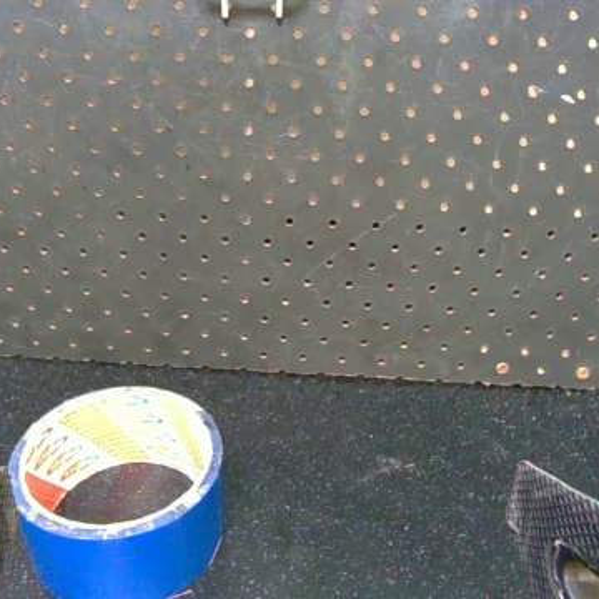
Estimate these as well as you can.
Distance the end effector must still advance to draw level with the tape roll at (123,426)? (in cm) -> 14.3
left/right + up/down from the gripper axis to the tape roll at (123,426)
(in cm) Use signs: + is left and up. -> [7.5, -11.4]
